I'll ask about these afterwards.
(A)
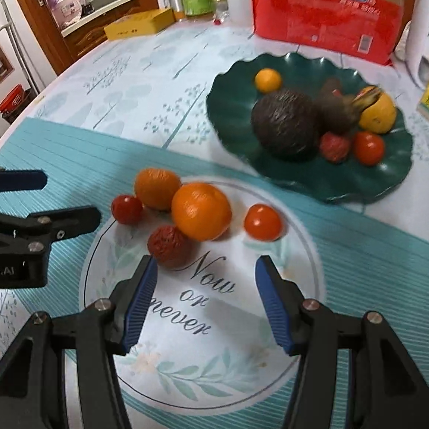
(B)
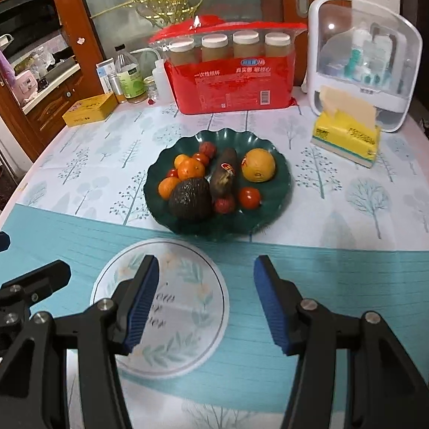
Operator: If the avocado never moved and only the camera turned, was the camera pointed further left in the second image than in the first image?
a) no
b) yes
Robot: a
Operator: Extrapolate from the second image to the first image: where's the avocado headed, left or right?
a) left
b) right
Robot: b
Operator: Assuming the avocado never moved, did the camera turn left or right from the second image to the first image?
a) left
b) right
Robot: a
